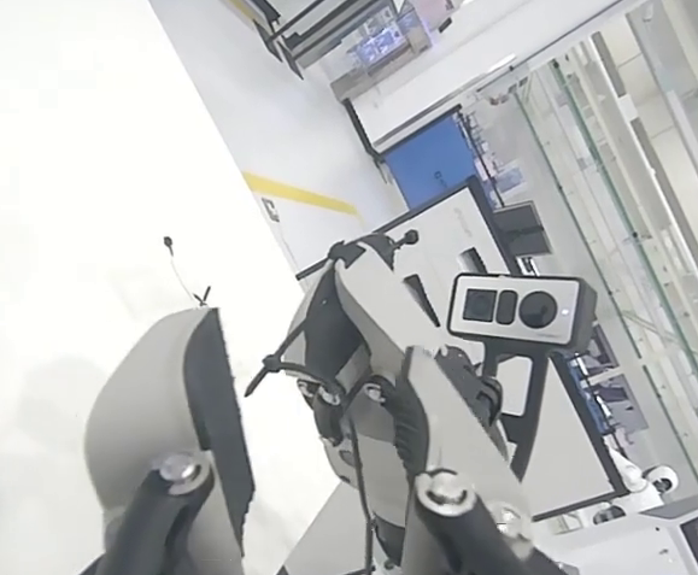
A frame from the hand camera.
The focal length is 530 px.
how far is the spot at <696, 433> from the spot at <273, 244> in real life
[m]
About 4.72 m.
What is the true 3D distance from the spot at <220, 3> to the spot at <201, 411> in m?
My estimate is 2.50 m.
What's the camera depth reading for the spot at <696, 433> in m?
Looks like 4.21 m.
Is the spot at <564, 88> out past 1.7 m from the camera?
yep
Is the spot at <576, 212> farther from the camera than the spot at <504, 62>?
yep
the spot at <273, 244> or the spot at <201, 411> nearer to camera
I'd say the spot at <201, 411>.
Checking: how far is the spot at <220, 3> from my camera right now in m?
Approximately 2.26 m.
